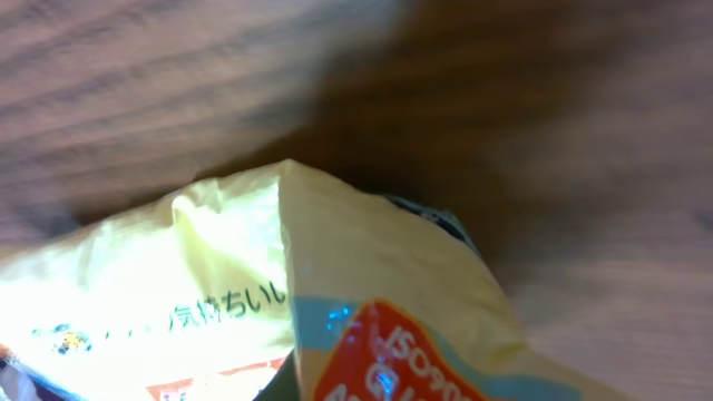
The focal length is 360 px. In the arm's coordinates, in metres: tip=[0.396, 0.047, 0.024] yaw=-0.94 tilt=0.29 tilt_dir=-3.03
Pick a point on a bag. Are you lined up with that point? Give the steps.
Bag: pixel (273, 262)
Going straight down, the gripper lands at: (366, 250)
Gap right in the picture ≈ -0.021 m
Gap up in the picture ≈ 0.017 m, ignoring height (the point only appears below the landing spot because of the viewpoint)
Picture right, in the arm's axes = (cos(yaw), sin(yaw)) = (cos(-0.94), sin(-0.94)) = (0.590, -0.808)
Picture up, in the arm's axes = (-sin(yaw), cos(yaw)) = (0.808, 0.590)
Move = gap right × picture right + gap up × picture up = -0.021 × (0.590, -0.808) + 0.017 × (0.808, 0.590) = (0.001, 0.027) m
Target = tip + move = (0.396, 0.047) + (0.001, 0.027) = (0.397, 0.074) m
Length of the move = √(0.001² + 0.027²) = 0.027 m
Lined up (within 0.02 m)? 0.027 ≥ 0.02, so no
